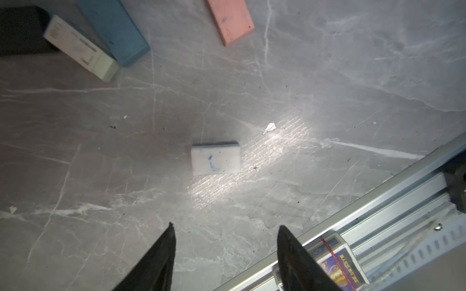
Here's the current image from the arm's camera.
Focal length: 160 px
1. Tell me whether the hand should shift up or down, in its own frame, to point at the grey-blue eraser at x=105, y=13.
For pointing at the grey-blue eraser at x=105, y=13, the required vertical shift in the end effector's frame is up.
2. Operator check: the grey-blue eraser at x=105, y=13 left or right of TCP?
Horizontally, the grey-blue eraser at x=105, y=13 is offset from the gripper to the left.
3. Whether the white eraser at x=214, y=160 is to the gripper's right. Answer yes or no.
No
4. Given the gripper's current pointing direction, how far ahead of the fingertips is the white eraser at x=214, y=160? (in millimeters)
To be level with the white eraser at x=214, y=160, the gripper must still advance 60 millimeters.
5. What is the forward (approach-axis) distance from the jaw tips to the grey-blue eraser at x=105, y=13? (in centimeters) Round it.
Along the gripper's pointing direction, the grey-blue eraser at x=105, y=13 lies ahead of the fingertips by 8 centimeters.
